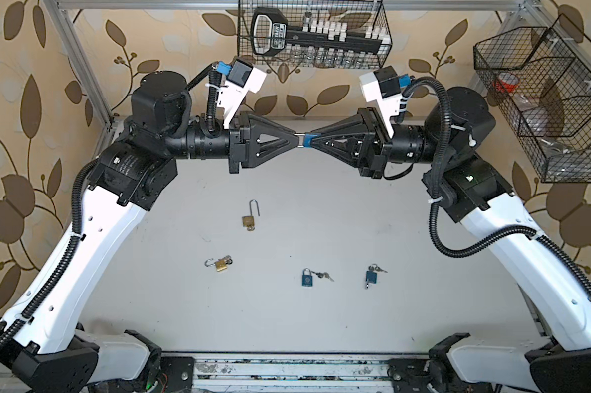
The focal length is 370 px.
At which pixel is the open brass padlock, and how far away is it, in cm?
(248, 222), 98.2 cm
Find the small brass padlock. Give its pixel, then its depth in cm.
(221, 265), 90.4 cm
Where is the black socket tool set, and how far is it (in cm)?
(323, 47), 87.4 cm
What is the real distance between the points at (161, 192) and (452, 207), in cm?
39.0
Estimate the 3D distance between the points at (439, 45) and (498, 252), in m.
0.761
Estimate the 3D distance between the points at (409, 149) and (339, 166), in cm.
10.0
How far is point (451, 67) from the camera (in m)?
1.107
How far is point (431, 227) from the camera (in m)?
0.499
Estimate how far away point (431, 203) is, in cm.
49.4
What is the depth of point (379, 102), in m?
0.486
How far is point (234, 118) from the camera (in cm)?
51.7
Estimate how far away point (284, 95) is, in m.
1.203
